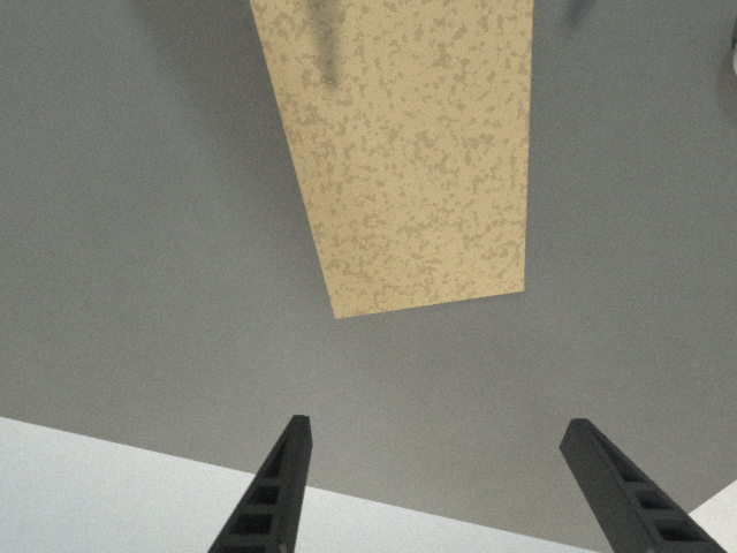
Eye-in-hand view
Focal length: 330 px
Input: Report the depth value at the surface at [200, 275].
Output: 23.0 centimeters.
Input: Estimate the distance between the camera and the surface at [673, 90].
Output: 17.8 centimeters.
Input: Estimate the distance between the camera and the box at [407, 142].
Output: 16.8 centimeters.
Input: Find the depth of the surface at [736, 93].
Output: 17.8 centimeters.
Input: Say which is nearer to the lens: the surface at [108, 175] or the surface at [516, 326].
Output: The surface at [108, 175].
